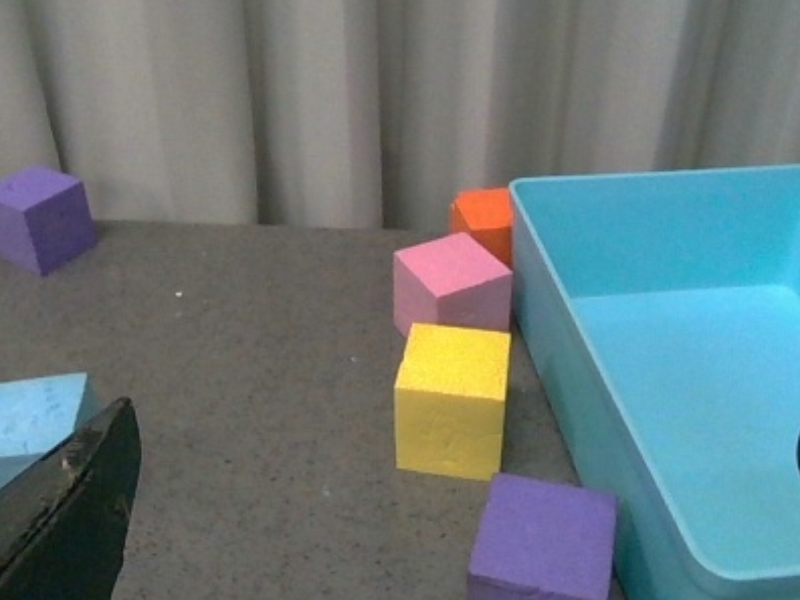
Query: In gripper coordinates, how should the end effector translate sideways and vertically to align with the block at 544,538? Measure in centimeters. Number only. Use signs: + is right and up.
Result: [5.9, -21.4]
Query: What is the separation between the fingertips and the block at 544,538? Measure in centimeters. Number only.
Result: 27.3
